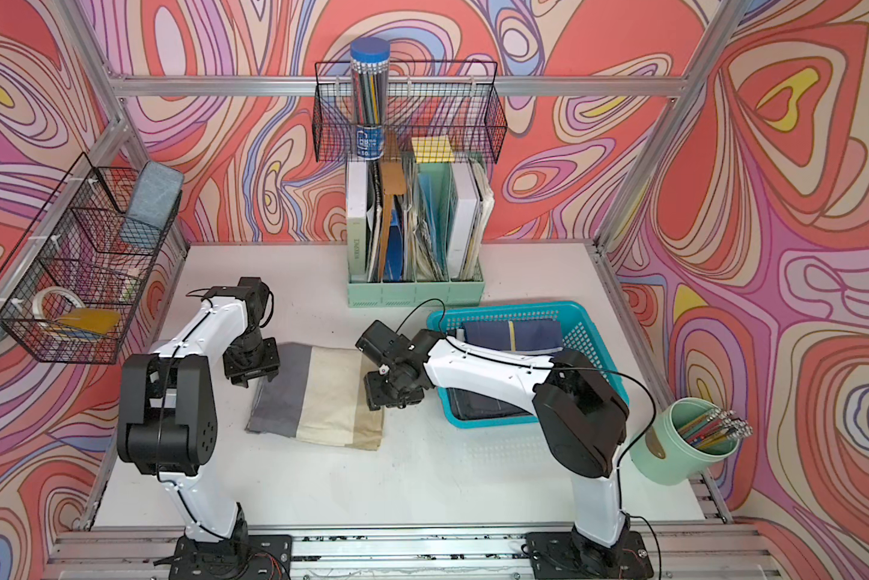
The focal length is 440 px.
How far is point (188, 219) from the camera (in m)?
1.195
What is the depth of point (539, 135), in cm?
102.7
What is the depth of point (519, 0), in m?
0.820
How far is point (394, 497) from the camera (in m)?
0.832
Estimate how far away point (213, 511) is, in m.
0.575
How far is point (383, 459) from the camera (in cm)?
87.4
